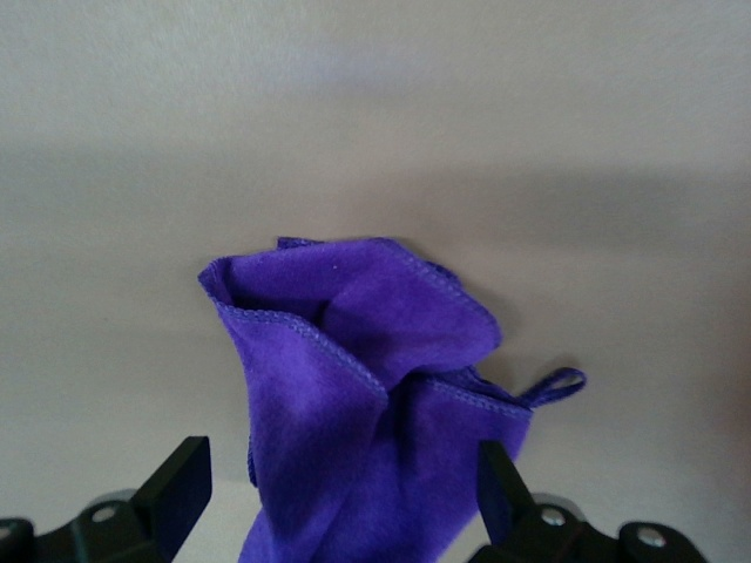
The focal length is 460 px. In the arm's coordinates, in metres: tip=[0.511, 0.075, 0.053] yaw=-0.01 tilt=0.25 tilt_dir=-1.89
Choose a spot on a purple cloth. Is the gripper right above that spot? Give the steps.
Purple cloth: pixel (358, 337)
Where the gripper would land: (348, 448)
Offset right in the image ≈ 0.001 m
Offset up in the image ≈ 0.027 m
Image right, in the arm's axes = (cos(yaw), sin(yaw)) = (cos(-0.01), sin(-0.01)) = (1.000, -0.010)
Image up, in the arm's axes = (-sin(yaw), cos(yaw)) = (0.010, 1.000)
Move = offset right × image right + offset up × image up = 0.001 × (1.000, -0.010) + 0.027 × (0.010, 1.000) = (0.001, 0.027) m
New position = tip + move = (0.511, 0.075) + (0.001, 0.027) = (0.512, 0.102) m
Length of the move = √(0.001² + 0.027²) = 0.027 m
Lined up (within 0.02 m)? 0.027 ≥ 0.02, so no
